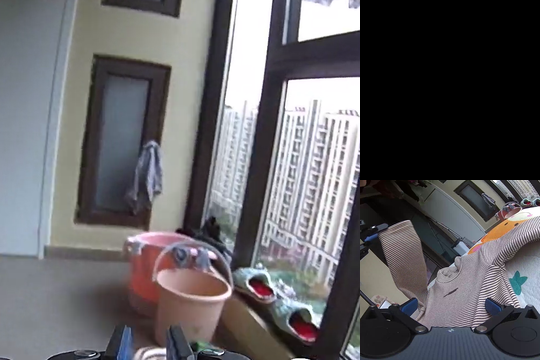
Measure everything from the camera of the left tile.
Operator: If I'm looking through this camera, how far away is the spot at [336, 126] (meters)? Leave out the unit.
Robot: 1.362
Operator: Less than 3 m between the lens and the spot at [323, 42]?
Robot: Yep.
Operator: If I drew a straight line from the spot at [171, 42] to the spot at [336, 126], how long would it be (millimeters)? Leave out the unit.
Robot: 1270
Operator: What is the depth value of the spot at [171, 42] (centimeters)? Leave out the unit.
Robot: 230.1
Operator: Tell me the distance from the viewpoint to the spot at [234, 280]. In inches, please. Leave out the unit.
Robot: 65.6
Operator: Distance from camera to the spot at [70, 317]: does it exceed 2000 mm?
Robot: Nope.
